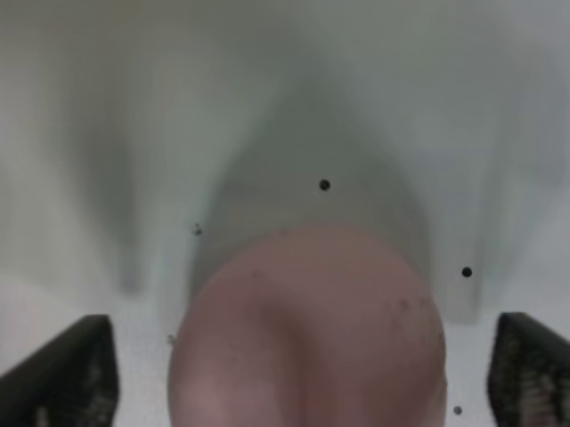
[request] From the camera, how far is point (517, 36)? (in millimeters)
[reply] 128 millimeters
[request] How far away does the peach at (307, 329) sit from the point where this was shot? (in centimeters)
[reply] 11.0 centimeters
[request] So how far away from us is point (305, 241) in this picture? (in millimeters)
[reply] 126 millimeters
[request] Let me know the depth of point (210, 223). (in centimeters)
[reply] 13.9 centimeters
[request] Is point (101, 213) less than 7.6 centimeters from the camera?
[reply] no
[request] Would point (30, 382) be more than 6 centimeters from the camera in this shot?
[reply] yes
